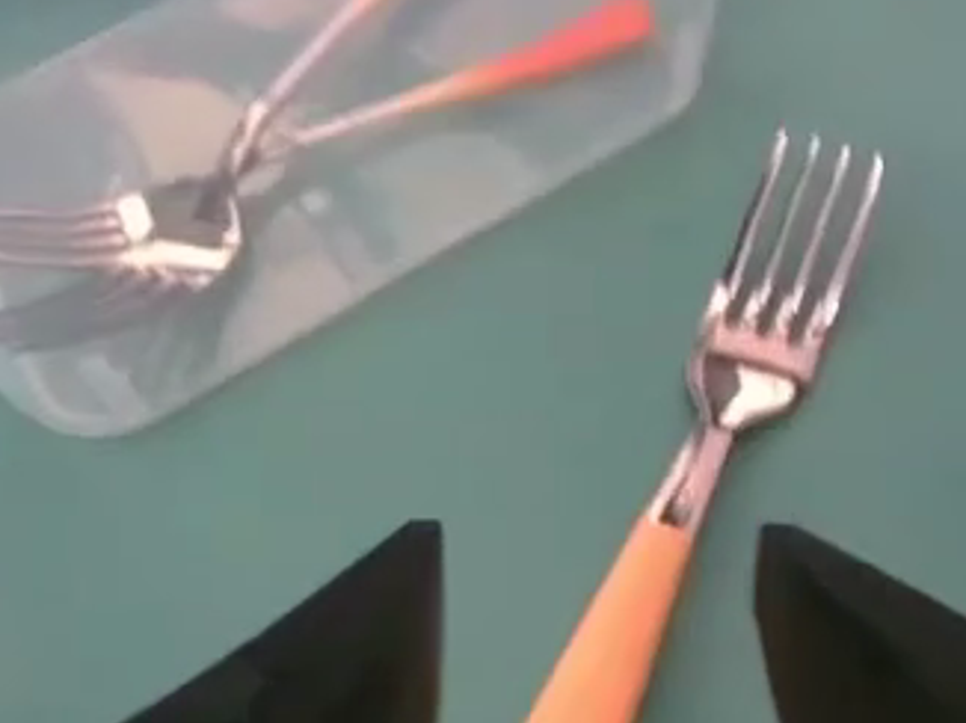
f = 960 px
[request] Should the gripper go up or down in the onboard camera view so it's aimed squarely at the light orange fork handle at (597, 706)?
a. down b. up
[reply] a.
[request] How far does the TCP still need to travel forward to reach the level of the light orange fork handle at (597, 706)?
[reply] 2.2 centimetres
